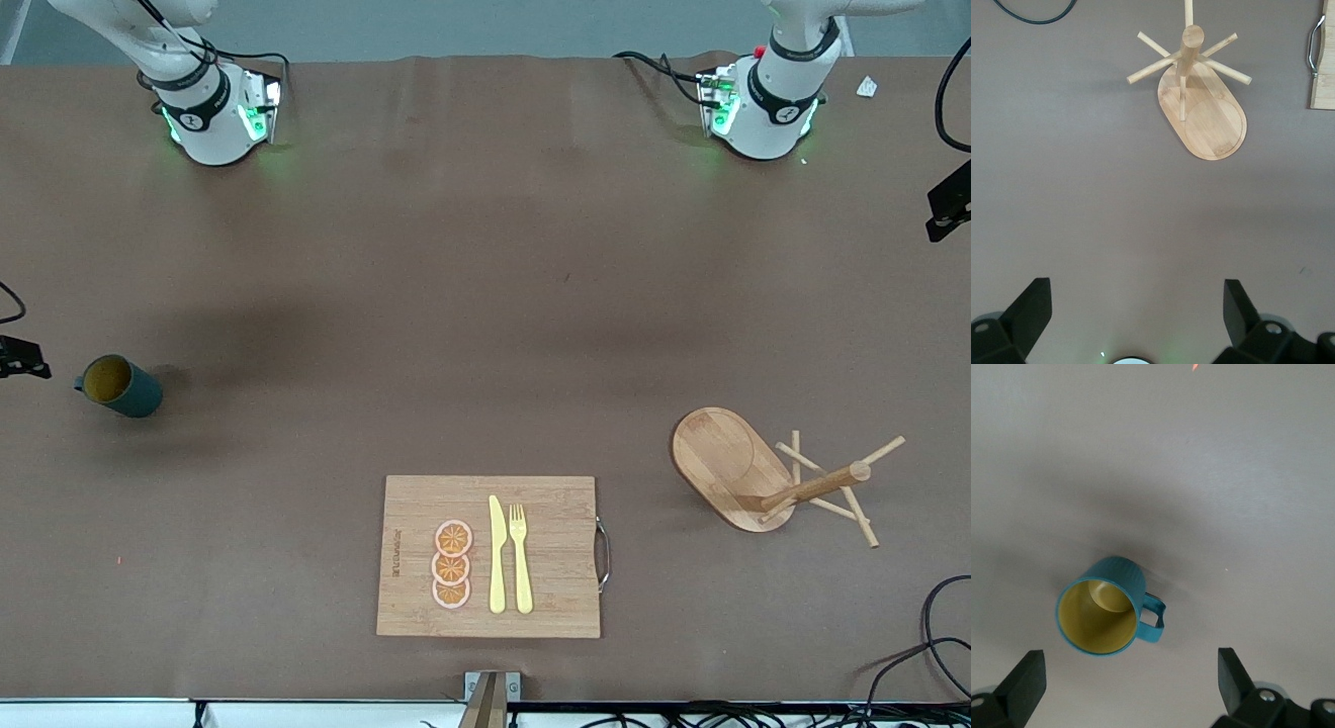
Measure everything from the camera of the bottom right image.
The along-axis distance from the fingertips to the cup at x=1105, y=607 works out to 20.0 cm.
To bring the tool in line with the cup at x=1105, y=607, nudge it left.
